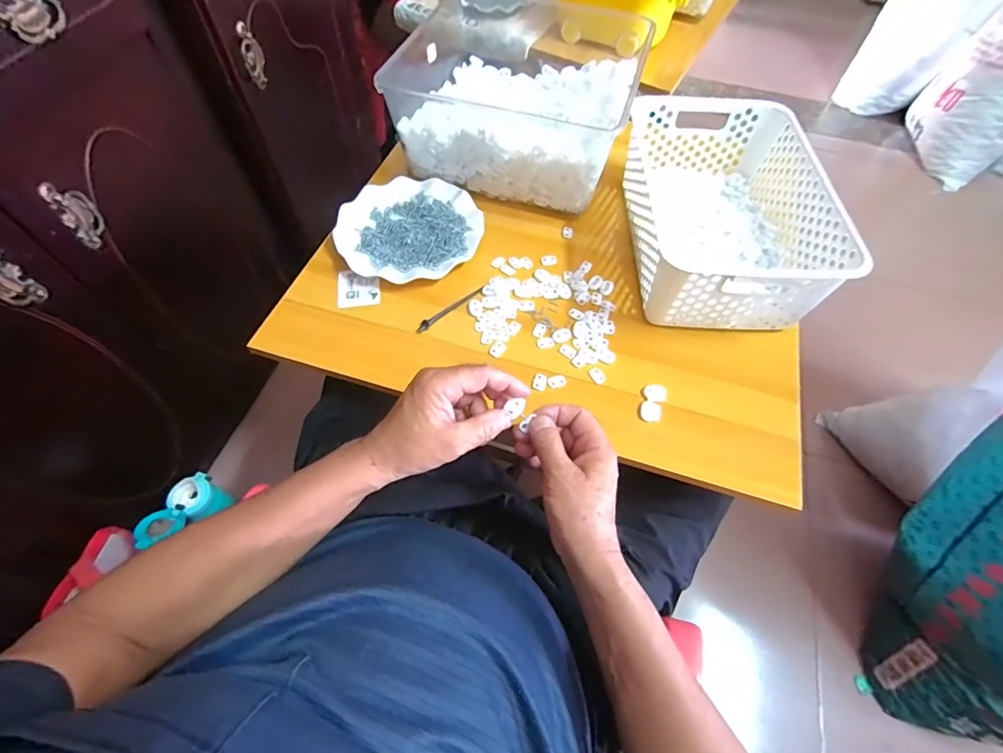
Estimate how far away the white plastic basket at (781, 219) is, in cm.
56.7
